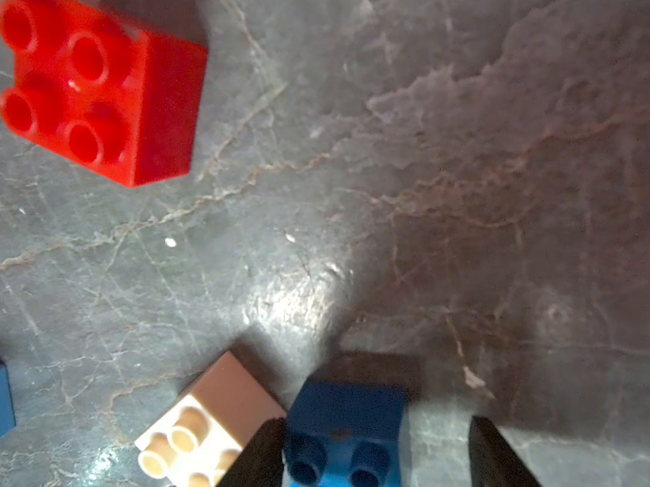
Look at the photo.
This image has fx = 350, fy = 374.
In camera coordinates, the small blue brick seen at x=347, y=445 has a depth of 93 millimetres.
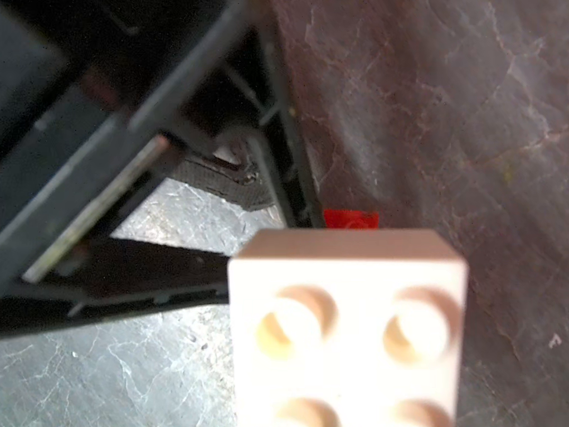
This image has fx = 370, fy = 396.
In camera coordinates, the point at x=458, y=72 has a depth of 146 millimetres.
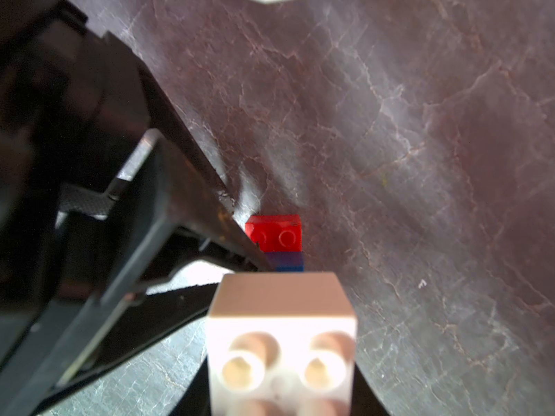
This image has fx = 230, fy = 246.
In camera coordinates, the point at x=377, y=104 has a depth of 136 millimetres.
